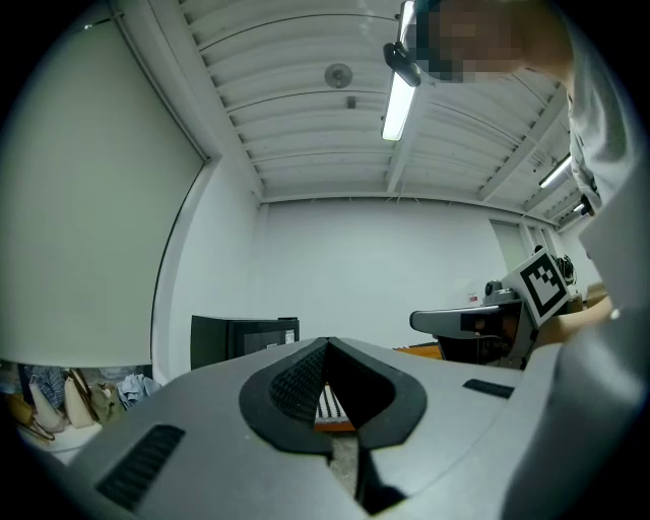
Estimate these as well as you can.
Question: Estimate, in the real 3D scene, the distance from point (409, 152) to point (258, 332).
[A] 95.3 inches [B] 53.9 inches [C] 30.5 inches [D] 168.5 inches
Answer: [A]

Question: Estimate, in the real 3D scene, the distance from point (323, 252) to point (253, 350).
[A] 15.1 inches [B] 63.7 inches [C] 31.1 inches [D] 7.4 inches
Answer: [B]

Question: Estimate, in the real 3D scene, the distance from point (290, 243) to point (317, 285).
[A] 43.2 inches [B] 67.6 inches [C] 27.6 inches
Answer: [C]

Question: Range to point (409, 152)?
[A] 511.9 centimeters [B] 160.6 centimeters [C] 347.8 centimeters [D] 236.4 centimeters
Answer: [B]

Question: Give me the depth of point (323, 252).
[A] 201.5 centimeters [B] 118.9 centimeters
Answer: [A]

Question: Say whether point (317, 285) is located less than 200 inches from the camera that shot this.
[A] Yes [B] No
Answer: [A]

